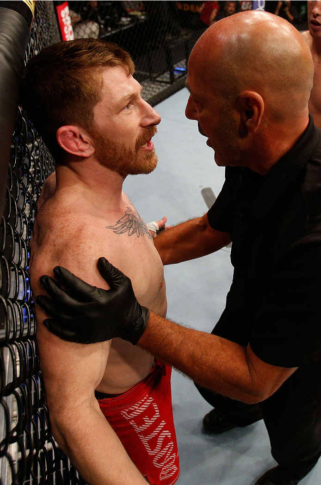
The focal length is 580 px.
Comparing how far the black latex glove and the black shoe at column 223, row 423 are from the camera, the nearer is the black latex glove.
